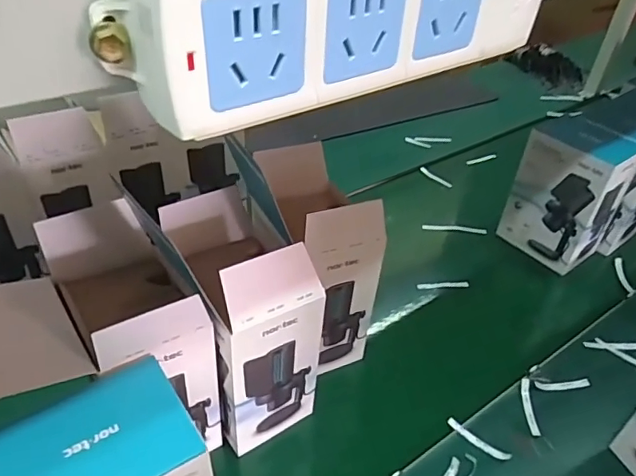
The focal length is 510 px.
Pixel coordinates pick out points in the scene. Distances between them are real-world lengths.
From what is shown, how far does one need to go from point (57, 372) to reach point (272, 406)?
26.3 centimetres

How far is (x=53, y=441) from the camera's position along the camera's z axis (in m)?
0.415

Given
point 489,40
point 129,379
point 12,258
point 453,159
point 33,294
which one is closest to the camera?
point 489,40

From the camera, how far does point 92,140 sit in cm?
73.9

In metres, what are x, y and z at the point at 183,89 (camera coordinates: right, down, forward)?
(-0.038, -0.042, 0.145)

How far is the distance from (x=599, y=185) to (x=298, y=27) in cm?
80.5

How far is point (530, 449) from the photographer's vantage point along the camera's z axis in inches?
26.49

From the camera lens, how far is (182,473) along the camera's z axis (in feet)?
1.359

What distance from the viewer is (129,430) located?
16.75 inches

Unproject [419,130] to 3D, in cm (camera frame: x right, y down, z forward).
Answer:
(25.9, -27.3, 131.0)

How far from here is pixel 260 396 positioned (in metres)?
0.599

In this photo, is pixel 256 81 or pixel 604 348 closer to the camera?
pixel 256 81

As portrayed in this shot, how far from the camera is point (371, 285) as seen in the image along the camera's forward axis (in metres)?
0.668

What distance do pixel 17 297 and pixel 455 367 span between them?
2.622 ft

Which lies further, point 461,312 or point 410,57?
point 461,312

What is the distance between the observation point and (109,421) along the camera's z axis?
0.432 meters

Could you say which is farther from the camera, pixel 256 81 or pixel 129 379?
pixel 129 379

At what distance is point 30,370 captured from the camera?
44.6 cm

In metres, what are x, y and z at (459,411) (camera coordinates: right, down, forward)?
(0.280, 0.343, 1.017)

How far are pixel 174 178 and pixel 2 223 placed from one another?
10.10 inches

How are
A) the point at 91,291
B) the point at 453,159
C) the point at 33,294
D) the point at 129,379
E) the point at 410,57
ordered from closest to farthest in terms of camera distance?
1. the point at 410,57
2. the point at 129,379
3. the point at 33,294
4. the point at 91,291
5. the point at 453,159

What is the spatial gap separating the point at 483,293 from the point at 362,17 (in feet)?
2.987

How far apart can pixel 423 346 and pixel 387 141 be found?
533 mm
